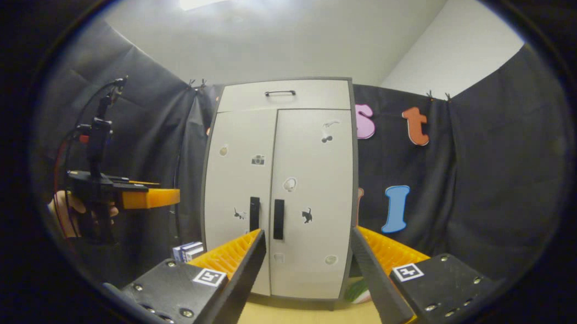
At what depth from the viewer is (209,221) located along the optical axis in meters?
0.56

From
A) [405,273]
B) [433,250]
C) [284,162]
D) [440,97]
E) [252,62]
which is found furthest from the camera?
[252,62]

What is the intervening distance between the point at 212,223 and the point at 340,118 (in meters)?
0.61

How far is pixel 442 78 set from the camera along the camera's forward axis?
38.18 inches

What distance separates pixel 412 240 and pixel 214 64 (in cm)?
310.8

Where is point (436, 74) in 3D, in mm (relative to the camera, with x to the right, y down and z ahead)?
(1427, -974, 1048)

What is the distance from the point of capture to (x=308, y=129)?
0.57m

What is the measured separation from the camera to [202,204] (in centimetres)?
56.5

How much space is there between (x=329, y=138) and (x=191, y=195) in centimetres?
84.1

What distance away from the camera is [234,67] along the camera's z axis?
218.0cm

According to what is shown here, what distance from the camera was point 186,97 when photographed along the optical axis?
0.92 meters

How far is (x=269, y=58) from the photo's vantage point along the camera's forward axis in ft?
6.69

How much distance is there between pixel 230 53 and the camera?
6.126 ft

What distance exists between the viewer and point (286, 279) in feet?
1.57

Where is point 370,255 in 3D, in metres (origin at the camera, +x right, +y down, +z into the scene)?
(0.054, 0.073, 0.095)

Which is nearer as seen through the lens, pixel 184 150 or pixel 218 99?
pixel 218 99

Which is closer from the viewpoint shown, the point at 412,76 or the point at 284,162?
the point at 284,162

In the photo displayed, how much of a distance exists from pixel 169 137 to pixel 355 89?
1166mm

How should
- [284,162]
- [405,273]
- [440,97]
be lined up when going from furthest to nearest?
[440,97], [284,162], [405,273]

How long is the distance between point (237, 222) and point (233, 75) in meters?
2.64

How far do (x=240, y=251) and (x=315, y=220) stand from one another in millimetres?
434

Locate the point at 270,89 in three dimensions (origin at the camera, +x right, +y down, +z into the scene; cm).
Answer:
(-7.5, -31.7, 62.8)

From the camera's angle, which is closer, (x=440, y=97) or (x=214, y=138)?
(x=214, y=138)
